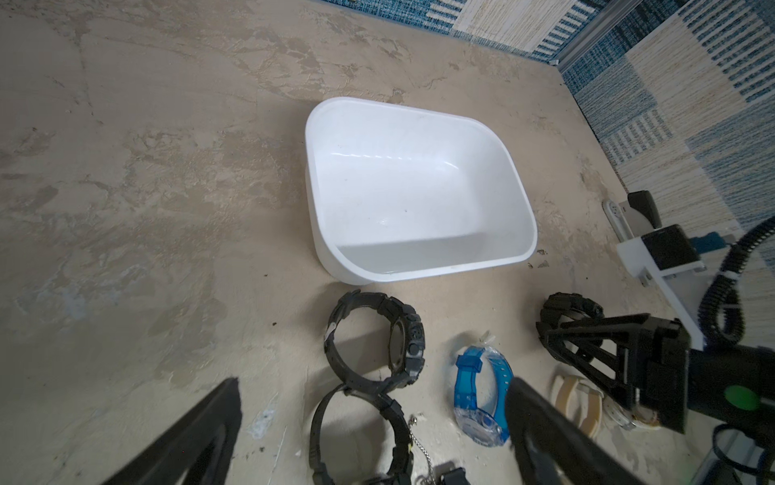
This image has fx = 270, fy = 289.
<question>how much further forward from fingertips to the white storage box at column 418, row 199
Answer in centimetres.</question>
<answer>24.2 centimetres</answer>
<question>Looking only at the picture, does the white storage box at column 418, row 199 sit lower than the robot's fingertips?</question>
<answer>nope</answer>
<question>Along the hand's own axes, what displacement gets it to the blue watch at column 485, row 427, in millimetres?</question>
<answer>right by 92 millimetres; down by 145 millimetres; forward by 70 millimetres</answer>
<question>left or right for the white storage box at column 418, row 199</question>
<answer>right</answer>
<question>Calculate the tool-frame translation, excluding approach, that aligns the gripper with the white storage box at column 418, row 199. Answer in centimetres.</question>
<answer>right by 5.2 centimetres; down by 2.2 centimetres</answer>
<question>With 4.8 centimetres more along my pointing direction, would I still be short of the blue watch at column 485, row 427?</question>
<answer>yep</answer>
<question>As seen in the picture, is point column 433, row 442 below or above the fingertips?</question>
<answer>below</answer>
